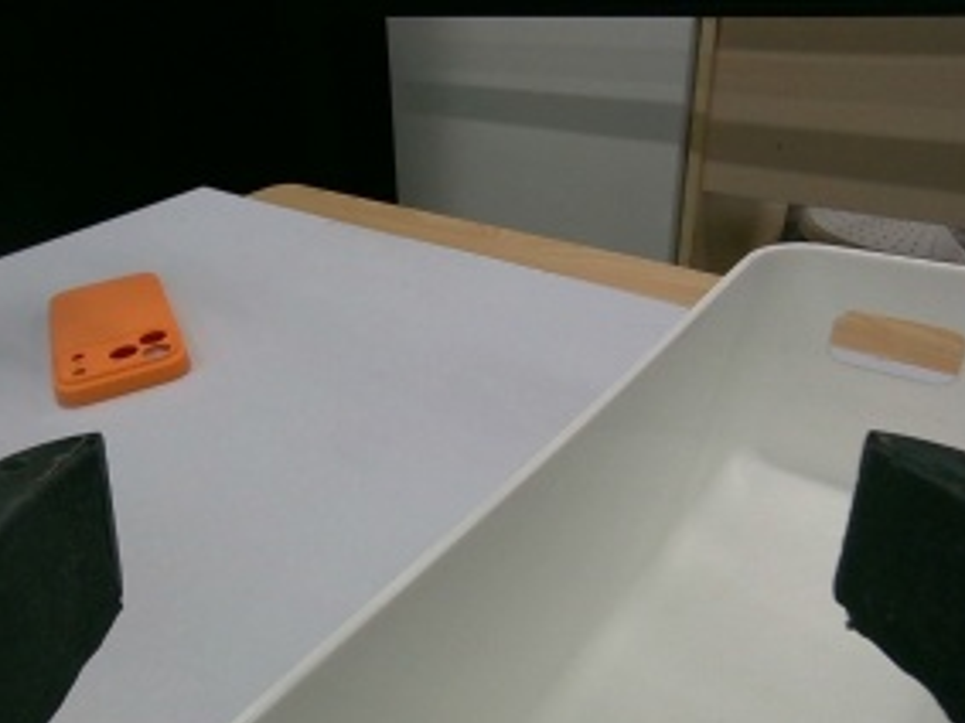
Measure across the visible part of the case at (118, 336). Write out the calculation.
Actual size ~ 7.3 cm
Edge pixels: (52, 353), (174, 322)
Size in pixels = sqrt((174 - 52)**2 + (353 - 322)**2) = 126 px
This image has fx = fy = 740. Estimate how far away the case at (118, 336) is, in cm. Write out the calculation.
Depth = focal length * actual size / size in pixels = 740 * 7.3 / 126 = 42.9 cm
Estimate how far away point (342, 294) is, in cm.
49.6
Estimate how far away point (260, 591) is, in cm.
27.8
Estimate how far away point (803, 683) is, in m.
0.224
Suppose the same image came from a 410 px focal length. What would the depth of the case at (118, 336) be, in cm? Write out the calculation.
Depth = focal length * actual size / size in pixels = 410 * 7.3 / 126 = 23.8 cm
